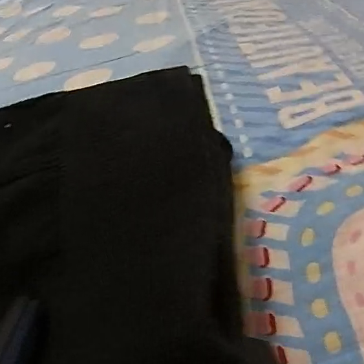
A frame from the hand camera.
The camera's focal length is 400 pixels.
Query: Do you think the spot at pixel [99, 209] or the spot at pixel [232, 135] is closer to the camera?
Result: The spot at pixel [99, 209]
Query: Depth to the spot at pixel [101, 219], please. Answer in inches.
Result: About 4.4 in
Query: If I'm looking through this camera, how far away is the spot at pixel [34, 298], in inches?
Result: About 3.9 in
